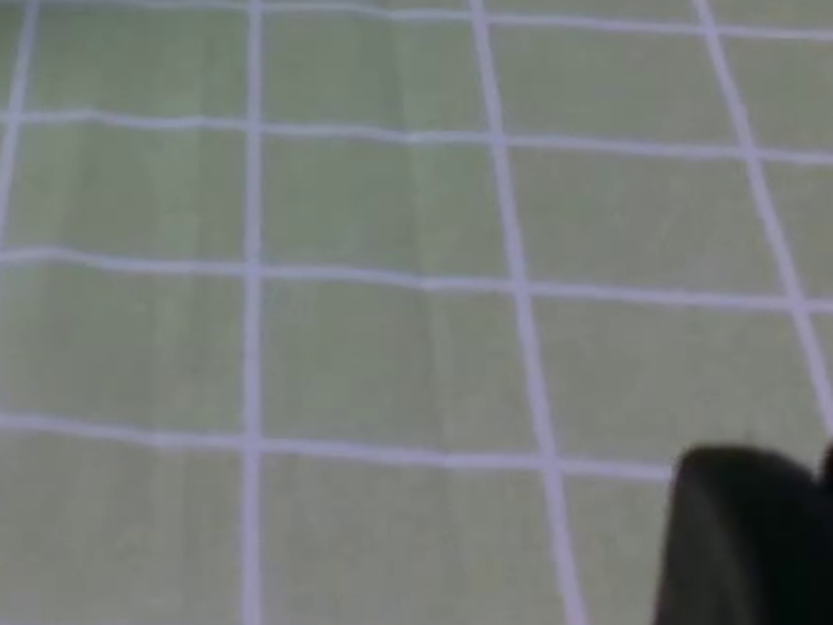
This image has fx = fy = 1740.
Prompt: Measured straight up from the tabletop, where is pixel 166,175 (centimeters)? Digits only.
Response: 0.0

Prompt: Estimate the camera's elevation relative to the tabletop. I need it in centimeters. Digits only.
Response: 22.7

